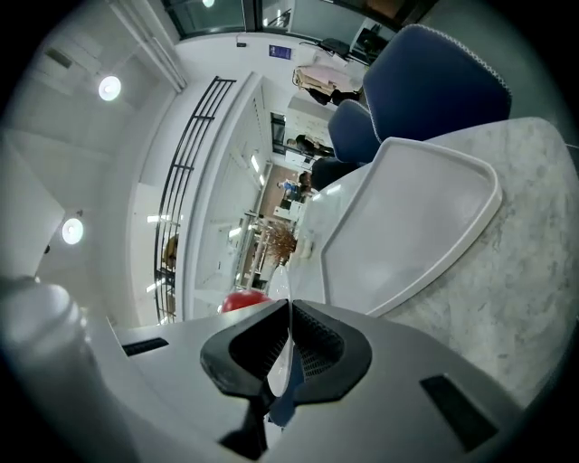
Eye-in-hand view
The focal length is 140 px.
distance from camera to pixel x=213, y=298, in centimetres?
Approx. 265.2 centimetres.
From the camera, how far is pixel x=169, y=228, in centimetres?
Approx. 251.9 centimetres.
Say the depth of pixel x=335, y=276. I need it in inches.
Approx. 13.2 inches.
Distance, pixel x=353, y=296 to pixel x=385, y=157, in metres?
Approx. 0.305 metres.
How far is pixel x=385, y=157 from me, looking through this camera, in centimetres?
Approx. 24.3 centimetres.
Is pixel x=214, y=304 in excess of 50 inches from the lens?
Yes.
